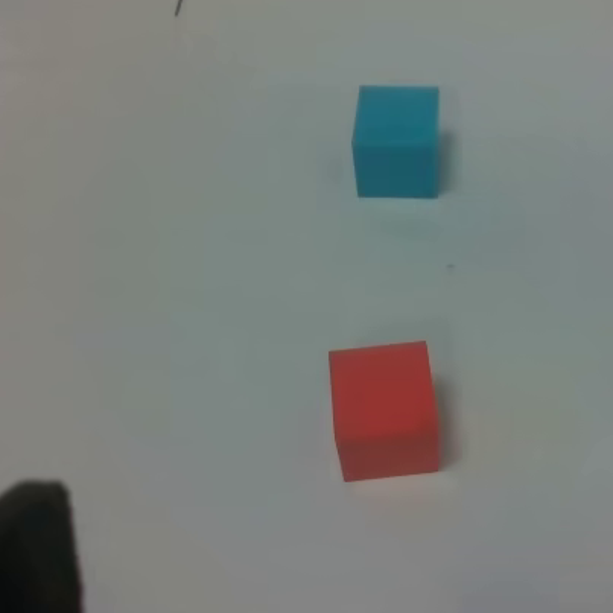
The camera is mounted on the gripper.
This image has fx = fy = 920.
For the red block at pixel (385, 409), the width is 4.1 cm.
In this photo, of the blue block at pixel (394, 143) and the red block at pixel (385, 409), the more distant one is the blue block.
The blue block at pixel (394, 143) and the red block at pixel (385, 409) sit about 14.5 cm from each other.
